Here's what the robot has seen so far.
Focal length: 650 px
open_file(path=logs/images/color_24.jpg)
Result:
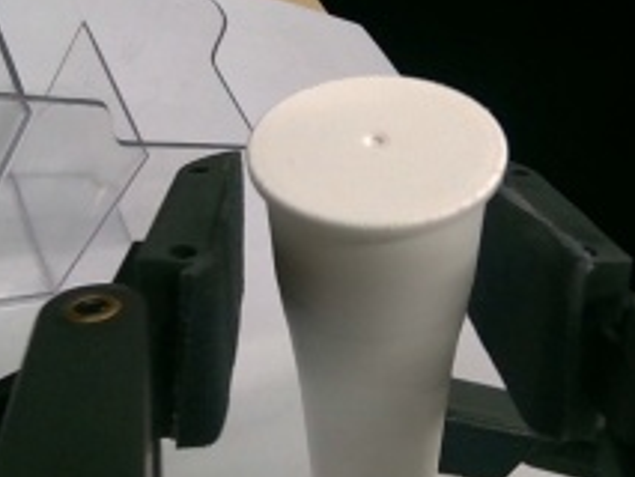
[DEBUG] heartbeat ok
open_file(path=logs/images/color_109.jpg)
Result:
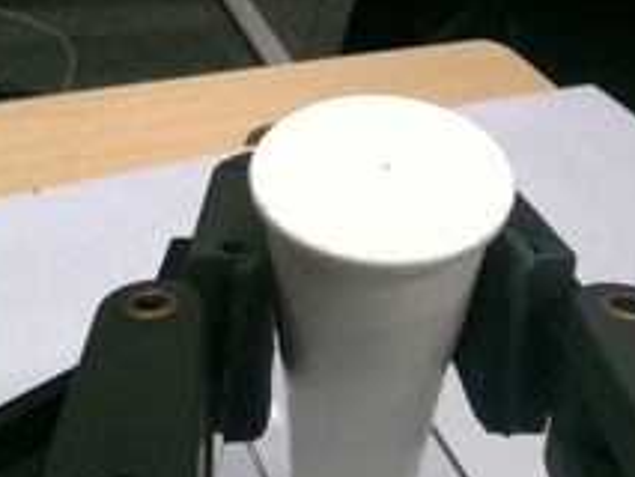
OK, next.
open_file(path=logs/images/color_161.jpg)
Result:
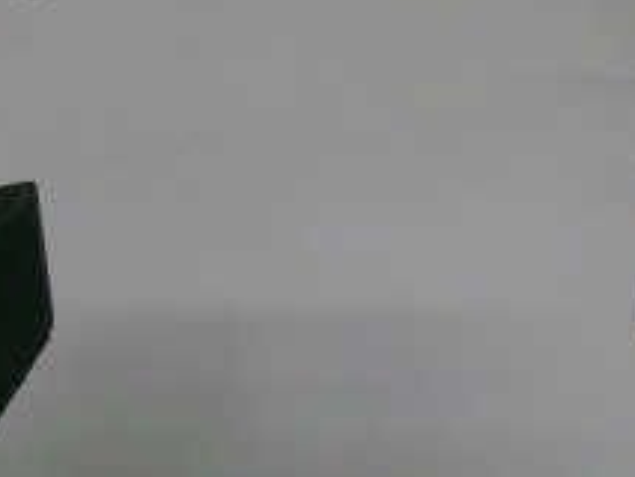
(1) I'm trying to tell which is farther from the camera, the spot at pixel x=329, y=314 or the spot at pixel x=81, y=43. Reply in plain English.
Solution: As for the spot at pixel x=329, y=314 and the spot at pixel x=81, y=43, the farther away is the spot at pixel x=81, y=43.
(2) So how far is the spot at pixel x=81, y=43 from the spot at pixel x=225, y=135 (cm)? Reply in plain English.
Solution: The spot at pixel x=81, y=43 and the spot at pixel x=225, y=135 sit about 7.2 cm from each other.
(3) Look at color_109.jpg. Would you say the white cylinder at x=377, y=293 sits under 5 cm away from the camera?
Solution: No.
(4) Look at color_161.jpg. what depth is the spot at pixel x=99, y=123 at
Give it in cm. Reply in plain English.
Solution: The camera is separated from the spot at pixel x=99, y=123 by 22.7 cm.
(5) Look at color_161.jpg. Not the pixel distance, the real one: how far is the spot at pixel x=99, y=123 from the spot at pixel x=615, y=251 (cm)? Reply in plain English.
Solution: As the crow flies, the spot at pixel x=99, y=123 to the spot at pixel x=615, y=251 is 19.8 cm.
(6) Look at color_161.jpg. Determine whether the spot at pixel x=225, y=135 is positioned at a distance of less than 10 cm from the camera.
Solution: No.
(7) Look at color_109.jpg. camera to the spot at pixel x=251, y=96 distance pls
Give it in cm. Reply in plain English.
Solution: The estimated depth of the spot at pixel x=251, y=96 from the camera is 41.9 cm.
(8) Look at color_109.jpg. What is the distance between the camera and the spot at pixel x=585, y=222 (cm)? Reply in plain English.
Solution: The spot at pixel x=585, y=222 has a depth from the camera of 36.8 cm.
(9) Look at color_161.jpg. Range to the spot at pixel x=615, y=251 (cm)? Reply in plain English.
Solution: The depth of the spot at pixel x=615, y=251 is 24.9 cm.
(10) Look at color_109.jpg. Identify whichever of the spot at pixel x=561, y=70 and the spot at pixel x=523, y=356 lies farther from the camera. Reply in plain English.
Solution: Of the spot at pixel x=561, y=70 and the spot at pixel x=523, y=356, the one with the larger depth is the spot at pixel x=561, y=70.
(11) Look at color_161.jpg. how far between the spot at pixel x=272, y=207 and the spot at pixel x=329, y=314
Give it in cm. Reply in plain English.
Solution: In the real scene, the spot at pixel x=272, y=207 and the spot at pixel x=329, y=314 are separated by 4.4 cm, point to point.
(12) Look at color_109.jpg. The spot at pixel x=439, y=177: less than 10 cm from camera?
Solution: Yes.
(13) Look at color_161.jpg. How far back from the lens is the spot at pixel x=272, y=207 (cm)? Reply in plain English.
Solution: The estimated depth of the spot at pixel x=272, y=207 from the camera is 22.2 cm.
